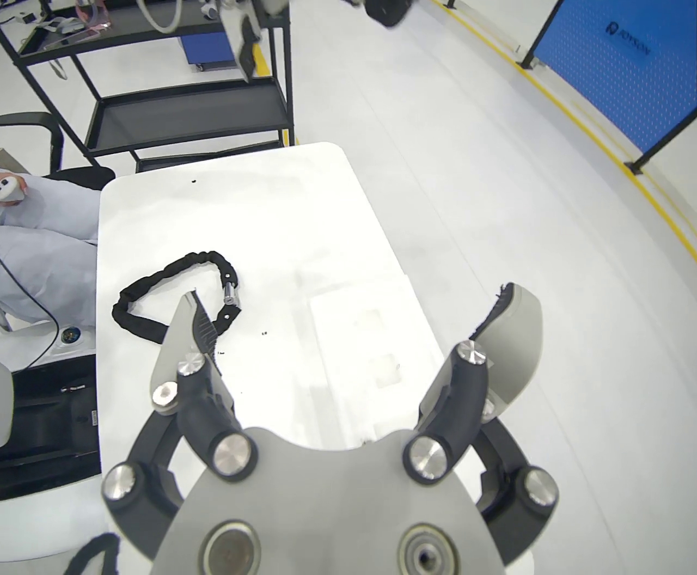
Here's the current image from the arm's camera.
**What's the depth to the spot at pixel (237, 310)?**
483 millimetres

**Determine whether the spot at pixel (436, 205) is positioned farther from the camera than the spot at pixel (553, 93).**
no

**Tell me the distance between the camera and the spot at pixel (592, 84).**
1907 millimetres

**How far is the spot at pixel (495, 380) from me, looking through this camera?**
76 millimetres

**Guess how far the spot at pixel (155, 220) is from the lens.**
557 millimetres

